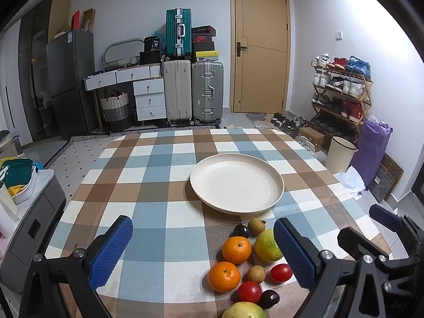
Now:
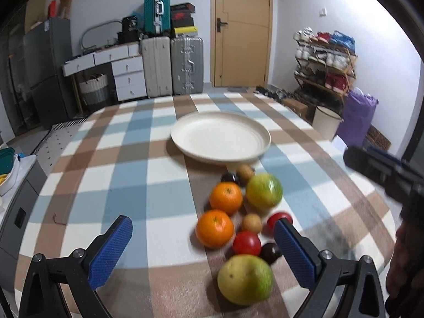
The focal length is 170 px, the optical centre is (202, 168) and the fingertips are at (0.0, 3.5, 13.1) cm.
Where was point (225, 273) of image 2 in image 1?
[228, 315]
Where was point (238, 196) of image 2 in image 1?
[248, 250]
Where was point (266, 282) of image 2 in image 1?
out of view
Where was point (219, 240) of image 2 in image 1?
[226, 286]
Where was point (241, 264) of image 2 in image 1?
[242, 310]
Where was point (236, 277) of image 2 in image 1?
out of view
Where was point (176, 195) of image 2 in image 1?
[192, 240]
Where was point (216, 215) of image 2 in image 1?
[226, 266]
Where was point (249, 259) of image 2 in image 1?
[250, 306]
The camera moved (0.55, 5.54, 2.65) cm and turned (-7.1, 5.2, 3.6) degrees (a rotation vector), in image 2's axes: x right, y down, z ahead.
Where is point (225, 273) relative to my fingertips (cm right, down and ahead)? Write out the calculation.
Match in image 1: (228, 315)
Lens distortion: too large to triangulate
Depth ≈ 14.6 cm
Right of the camera ≈ 2.3 cm
Down from the camera ≈ 10.6 cm
Offset = (right, down, depth) - fingertips = (2.3, 10.6, 14.6) - (0.0, 3.5, 13.1) = (2.3, 7.1, 1.5) cm
Would closing now pinch that exact spot? no
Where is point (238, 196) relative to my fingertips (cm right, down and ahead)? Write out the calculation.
Match in image 1: (248, 250)
Lens distortion: too large to triangulate
Depth ≈ 23.7 cm
Right of the camera ≈ 5.2 cm
Down from the camera ≈ 4.1 cm
Offset = (right, down, depth) - fingertips = (5.2, 4.1, 23.7) - (0.0, 3.5, 13.1) = (5.2, 0.6, 10.6) cm
Would closing now pinch that exact spot? no
